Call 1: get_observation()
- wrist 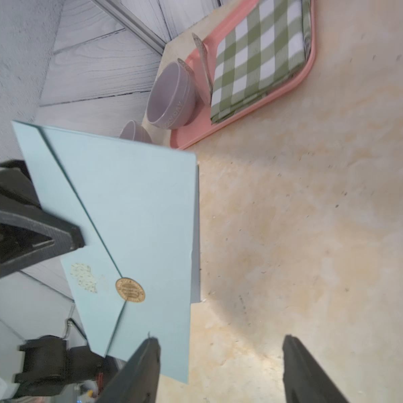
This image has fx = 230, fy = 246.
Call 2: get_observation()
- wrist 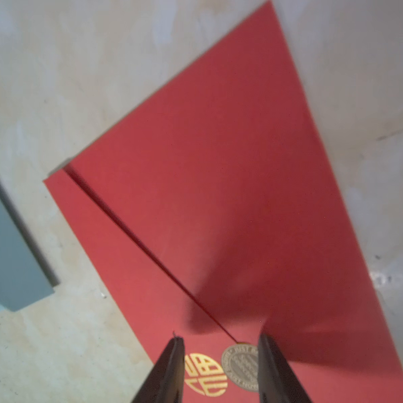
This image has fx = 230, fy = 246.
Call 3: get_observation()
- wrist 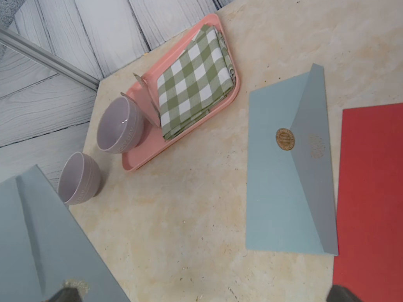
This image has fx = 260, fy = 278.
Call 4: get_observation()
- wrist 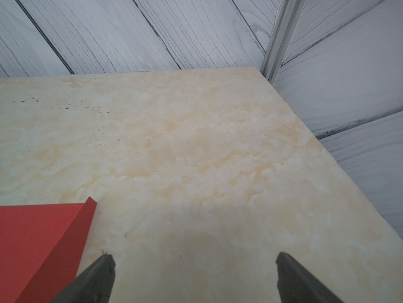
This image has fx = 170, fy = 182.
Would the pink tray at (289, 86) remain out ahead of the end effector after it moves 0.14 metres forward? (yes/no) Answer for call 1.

yes

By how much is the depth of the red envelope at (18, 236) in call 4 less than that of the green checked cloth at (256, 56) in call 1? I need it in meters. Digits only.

0.19

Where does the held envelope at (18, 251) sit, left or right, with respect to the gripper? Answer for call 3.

left

